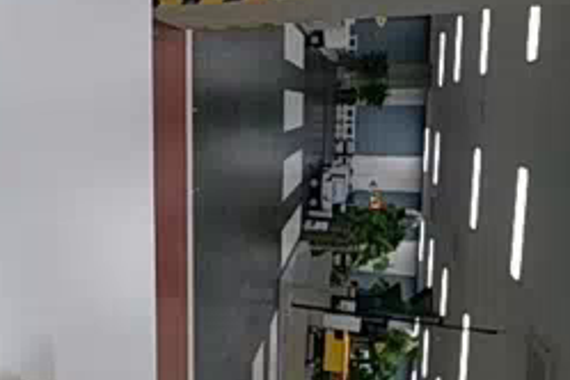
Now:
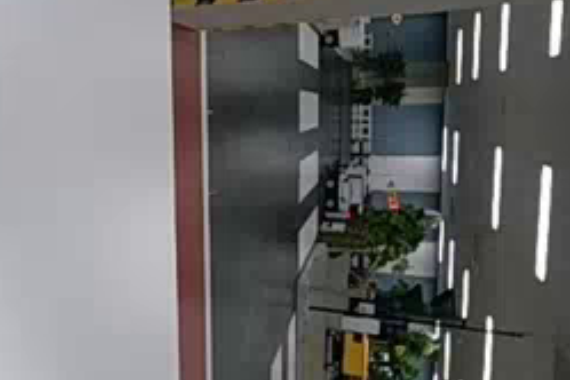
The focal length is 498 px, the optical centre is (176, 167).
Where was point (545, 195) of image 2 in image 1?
[521, 196]
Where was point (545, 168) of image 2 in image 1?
[522, 169]
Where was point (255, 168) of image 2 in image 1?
[239, 167]
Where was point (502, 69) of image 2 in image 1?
[482, 73]
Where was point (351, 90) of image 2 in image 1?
[336, 90]
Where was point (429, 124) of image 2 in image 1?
[411, 125]
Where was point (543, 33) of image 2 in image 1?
[522, 38]
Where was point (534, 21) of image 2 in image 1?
[515, 27]
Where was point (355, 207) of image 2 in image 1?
[338, 206]
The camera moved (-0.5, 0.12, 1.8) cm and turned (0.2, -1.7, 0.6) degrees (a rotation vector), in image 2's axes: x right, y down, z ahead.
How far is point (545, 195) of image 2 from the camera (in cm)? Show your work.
Match in image 1: (521, 196)
Lens distortion: small
Corrected for the turn = (521, 196) rotated by (-0.2, 1.7, -0.6) degrees = (544, 195)
Parallax in x = 544 − 545 = -1 px, too small to triangulate
Depth by eye ≈ 537.6 cm
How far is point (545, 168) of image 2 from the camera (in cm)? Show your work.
Match in image 1: (522, 169)
Lens distortion: small
Corrected for the turn = (522, 169) rotated by (-0.2, 1.7, -0.6) degrees = (544, 167)
Parallax in x = 544 − 545 = -1 px, too small to triangulate
Depth by eye ≈ 537.8 cm
